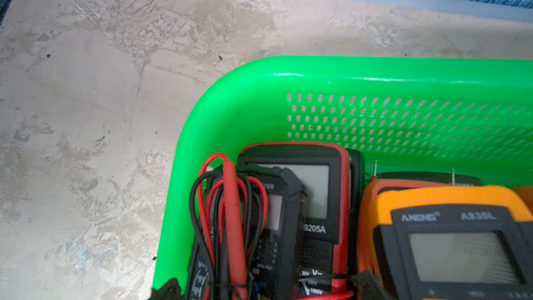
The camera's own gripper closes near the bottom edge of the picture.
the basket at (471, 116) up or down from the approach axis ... up
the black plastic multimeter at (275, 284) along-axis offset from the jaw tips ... 7 millimetres
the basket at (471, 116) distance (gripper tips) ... 170 millimetres
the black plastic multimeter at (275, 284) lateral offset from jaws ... right by 2 millimetres
